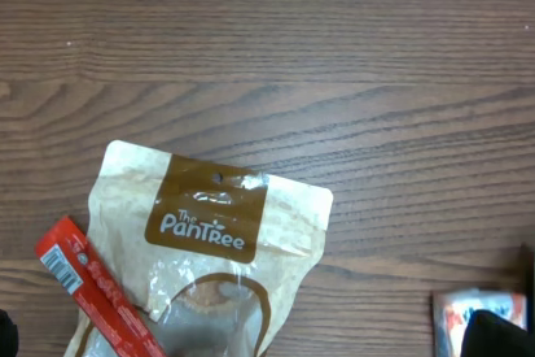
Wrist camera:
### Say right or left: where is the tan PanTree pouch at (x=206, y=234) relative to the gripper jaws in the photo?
Left.

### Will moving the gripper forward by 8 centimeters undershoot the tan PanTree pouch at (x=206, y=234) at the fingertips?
Yep.

